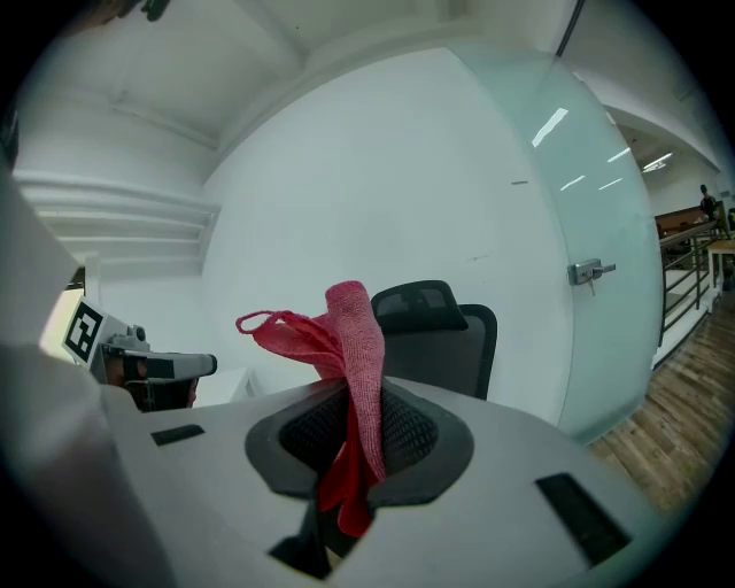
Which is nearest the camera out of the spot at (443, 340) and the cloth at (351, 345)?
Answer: the cloth
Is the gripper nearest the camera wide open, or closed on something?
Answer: Closed on something
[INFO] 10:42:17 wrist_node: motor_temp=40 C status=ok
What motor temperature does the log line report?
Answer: The log line reports a motor temperature of 40 C.
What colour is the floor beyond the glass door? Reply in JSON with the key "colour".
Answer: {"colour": "brown"}
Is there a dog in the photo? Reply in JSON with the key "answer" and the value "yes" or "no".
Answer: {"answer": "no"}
